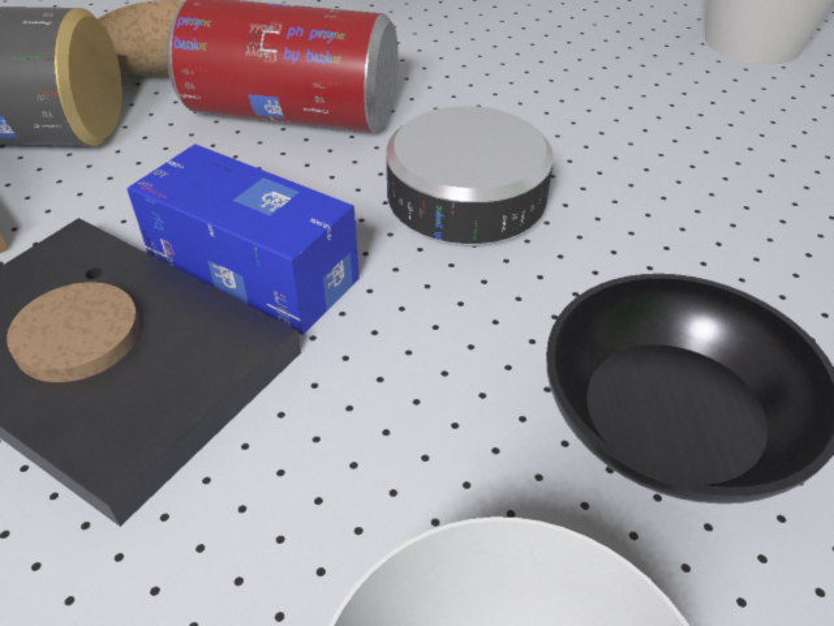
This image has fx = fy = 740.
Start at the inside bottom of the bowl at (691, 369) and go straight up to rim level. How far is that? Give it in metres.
0.024
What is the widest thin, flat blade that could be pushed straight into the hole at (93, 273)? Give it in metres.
0.008
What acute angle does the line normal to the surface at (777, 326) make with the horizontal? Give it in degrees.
14
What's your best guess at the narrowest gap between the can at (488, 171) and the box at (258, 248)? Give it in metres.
0.041
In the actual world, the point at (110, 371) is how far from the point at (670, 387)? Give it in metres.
0.224
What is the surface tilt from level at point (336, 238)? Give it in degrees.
90
